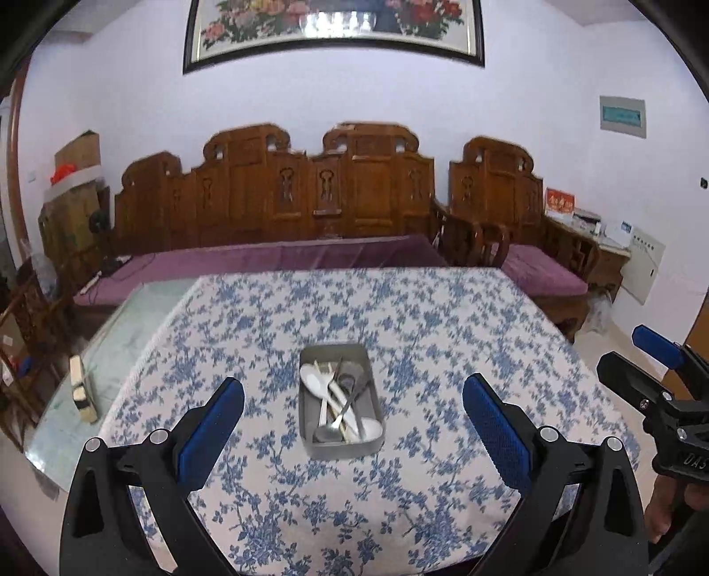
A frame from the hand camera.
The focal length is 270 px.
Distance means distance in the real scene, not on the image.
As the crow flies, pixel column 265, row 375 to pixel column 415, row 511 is 0.4 meters.
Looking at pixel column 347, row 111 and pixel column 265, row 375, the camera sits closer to pixel column 265, row 375.
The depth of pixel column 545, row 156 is 1.3 meters.
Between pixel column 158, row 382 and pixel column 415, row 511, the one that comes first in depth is pixel column 415, row 511.
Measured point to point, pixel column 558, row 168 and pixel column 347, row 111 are 1.5 meters apart.
